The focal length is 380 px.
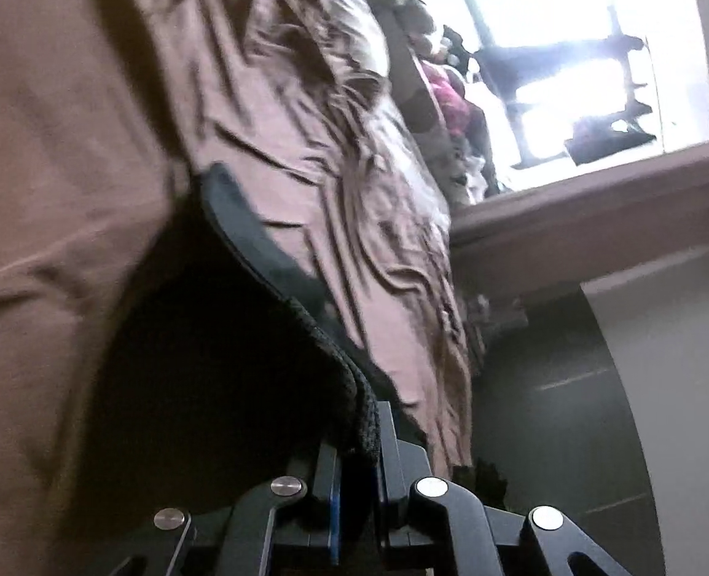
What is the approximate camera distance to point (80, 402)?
0.131 metres

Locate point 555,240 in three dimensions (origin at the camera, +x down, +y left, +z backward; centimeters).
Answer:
(-25.3, -101.0, -168.3)

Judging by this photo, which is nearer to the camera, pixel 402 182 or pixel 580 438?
pixel 402 182

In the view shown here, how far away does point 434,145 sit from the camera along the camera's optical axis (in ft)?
5.267

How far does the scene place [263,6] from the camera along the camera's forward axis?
45.6cm

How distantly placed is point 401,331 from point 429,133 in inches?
48.26

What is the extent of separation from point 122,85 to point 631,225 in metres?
2.085

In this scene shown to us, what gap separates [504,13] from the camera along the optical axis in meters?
1.586

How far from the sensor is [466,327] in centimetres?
174.8

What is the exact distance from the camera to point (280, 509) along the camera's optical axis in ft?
0.219

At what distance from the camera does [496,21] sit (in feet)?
5.357

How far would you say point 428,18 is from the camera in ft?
4.061

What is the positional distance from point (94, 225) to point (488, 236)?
1766mm

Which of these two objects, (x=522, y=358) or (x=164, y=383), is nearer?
(x=164, y=383)

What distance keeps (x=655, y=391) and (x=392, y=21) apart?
6.687 ft

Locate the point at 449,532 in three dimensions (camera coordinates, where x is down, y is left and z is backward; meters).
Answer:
(0.045, -0.018, -0.058)

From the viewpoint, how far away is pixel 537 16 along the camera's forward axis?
156.6cm

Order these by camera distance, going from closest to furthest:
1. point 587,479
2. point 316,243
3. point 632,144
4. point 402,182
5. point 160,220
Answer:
1. point 160,220
2. point 316,243
3. point 402,182
4. point 587,479
5. point 632,144

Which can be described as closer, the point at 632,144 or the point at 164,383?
the point at 164,383

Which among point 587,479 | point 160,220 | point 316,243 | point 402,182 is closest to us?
point 160,220

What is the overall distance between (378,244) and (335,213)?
0.160 meters

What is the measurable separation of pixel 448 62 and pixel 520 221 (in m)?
0.983

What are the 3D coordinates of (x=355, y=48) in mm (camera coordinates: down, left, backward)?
(-591, -2, -786)
